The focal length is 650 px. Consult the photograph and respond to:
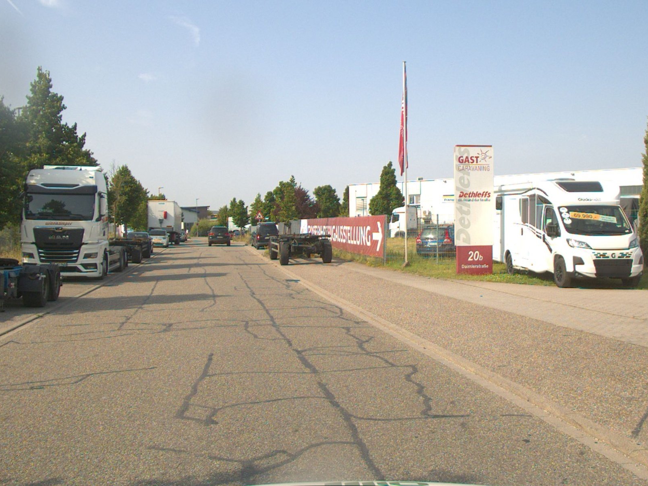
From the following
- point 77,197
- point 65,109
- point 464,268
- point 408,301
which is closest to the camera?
point 408,301

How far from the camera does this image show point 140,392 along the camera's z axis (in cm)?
667

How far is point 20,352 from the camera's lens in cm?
943

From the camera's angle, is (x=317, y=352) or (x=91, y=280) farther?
(x=91, y=280)

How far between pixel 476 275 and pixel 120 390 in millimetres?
14907

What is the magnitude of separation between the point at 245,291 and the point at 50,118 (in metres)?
15.2

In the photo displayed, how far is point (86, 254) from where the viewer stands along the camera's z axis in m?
22.0

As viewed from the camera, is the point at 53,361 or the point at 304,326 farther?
the point at 304,326

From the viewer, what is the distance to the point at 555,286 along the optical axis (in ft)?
54.1

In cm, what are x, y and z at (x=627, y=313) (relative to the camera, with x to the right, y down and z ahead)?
(525, 116, 1118)

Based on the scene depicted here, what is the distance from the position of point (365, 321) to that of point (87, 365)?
17.6ft

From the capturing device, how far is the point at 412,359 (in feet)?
27.3

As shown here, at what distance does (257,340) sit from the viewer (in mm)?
9839

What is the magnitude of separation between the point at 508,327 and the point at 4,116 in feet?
58.5

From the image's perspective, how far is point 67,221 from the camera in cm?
2182

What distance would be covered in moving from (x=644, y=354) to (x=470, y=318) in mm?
3933

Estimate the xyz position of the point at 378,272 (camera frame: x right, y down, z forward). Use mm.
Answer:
(1978, 1017, 23566)

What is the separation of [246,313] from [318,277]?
951 centimetres

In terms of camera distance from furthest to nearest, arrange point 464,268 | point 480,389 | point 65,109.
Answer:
point 65,109, point 464,268, point 480,389

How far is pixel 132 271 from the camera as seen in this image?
2840 cm

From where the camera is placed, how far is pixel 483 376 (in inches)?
284

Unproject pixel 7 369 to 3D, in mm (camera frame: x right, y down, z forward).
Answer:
(-3945, 1495, 8264)

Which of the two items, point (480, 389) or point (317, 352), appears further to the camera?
point (317, 352)
